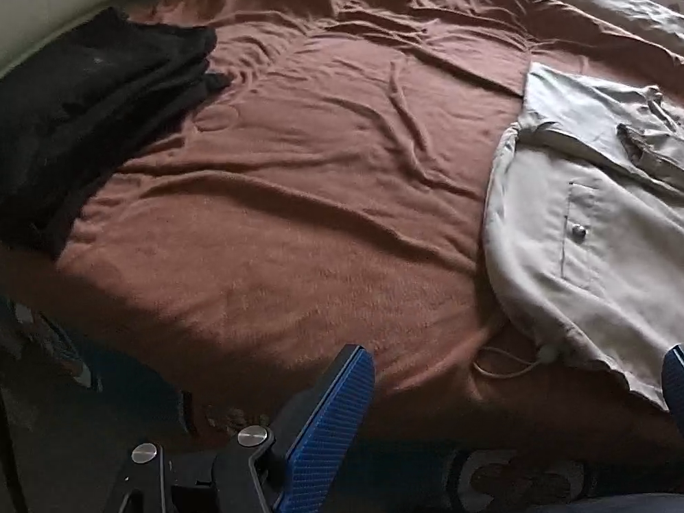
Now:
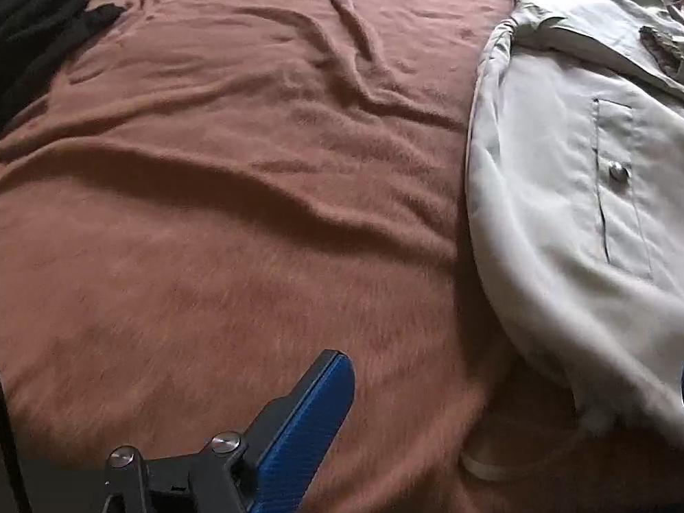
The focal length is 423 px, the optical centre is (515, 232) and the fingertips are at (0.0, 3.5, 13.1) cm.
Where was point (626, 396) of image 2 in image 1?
[565, 341]
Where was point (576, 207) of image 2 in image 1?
[547, 248]
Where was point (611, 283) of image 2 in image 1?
[562, 286]
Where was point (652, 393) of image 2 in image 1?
[580, 341]
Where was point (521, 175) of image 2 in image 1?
[515, 228]
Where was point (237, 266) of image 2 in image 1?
[353, 261]
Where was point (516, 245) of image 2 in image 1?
[508, 262]
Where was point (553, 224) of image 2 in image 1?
[532, 256]
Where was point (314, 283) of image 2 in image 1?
[399, 274]
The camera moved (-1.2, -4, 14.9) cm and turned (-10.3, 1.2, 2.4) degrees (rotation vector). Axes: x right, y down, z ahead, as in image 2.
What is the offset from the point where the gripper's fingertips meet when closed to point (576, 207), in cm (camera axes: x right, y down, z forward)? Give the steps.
Match in image 1: (547, 248)
Lens distortion: small
Corrected for the turn = (547, 248) rotated by (10.3, -1.2, -2.4) degrees = (537, 170)
Shift in x = 537 − 576 = -39 px
Pixels from centre = 537 − 515 = 22 px
Depth = (focal length × move right − pixels from centre × move ahead) ÷ shift = (423 × (-1.2) − 22 × 14.9) ÷ (-39) = (-507.6 − 327.8) ÷ (-39) = -835.4 ÷ (-39) = 21.4 cm
Right of the camera = (x − centre x) × depth ÷ focal length = (576 − 515) × 21.4 ÷ 423 = 3.1 cm
Down from the camera = (y − centre y) × depth ÷ focal length = (207 − 232) × 21.4 ÷ 423 = -1.3 cm
From the fingertips = (right, down, depth) − fingertips = (3.1, -1.3, 21.4) − (0.0, 3.5, 13.1) = (3.1, -4.8, 8.3) cm
Between the fingers? no
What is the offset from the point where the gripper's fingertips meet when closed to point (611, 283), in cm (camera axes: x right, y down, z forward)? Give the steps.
Match in image 1: (562, 286)
Lens distortion: small
Corrected for the turn = (562, 286) rotated by (10.3, -1.2, -2.4) degrees = (553, 208)
Shift in y = 208 − 283 = -75 px
Pixels from centre = 208 − 232 = -24 px
Depth = (focal length × move down − pixels from centre × move ahead) ÷ shift = (423 × (-4) − (-24) × 14.9) ÷ (-75) = (-1692 − (-357.6)) ÷ (-75) = -1334.4 ÷ (-75) = 17.8 cm
Right of the camera = (x − centre x) × depth ÷ focal length = (611 − 515) × 17.8 ÷ 423 = 4.0 cm
Down from the camera = (y − centre y) × depth ÷ focal length = (283 − 232) × 17.8 ÷ 423 = 2.1 cm
From the fingertips = (right, down, depth) − fingertips = (4.0, 2.1, 17.8) − (0.0, 3.5, 13.1) = (4.0, -1.4, 4.7) cm
Between the fingers? no
